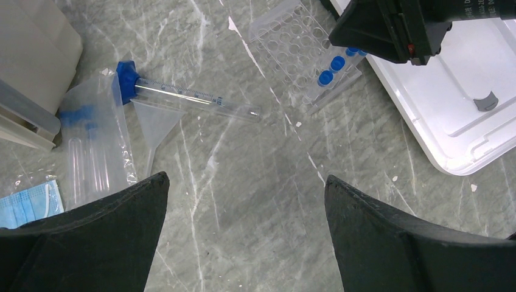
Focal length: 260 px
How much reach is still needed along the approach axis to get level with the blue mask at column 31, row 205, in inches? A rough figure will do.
2 in
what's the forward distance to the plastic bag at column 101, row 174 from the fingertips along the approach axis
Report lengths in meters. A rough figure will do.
0.09 m
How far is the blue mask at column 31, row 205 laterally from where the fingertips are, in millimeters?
260 mm left
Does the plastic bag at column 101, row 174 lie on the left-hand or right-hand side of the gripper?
left
